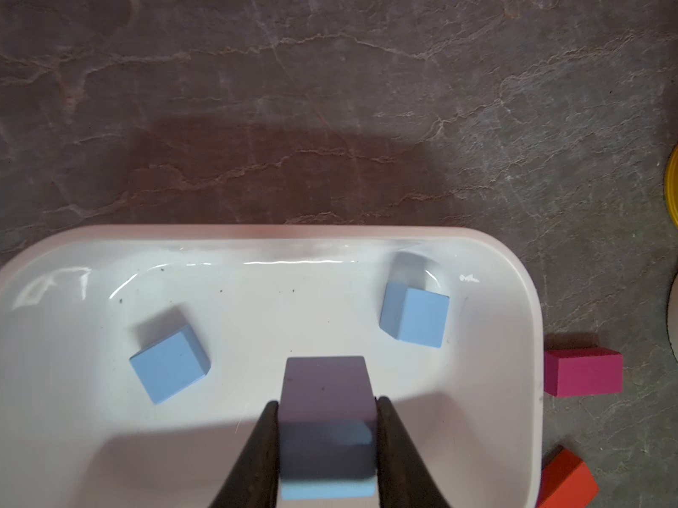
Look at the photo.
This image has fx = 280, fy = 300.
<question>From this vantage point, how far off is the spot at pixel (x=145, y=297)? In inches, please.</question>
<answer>Its depth is about 6.4 inches.</answer>
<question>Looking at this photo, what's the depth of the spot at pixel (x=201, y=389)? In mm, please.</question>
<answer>Close to 171 millimetres.</answer>
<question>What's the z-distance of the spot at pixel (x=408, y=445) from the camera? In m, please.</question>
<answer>Close to 0.074 metres.</answer>
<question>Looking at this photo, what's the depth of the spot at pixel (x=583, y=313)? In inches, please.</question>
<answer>Depth: 9.4 inches.</answer>
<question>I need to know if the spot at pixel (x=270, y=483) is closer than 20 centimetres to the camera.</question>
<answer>Yes</answer>
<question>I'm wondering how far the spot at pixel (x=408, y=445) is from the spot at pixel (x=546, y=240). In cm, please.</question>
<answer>I get 22.0 centimetres.</answer>
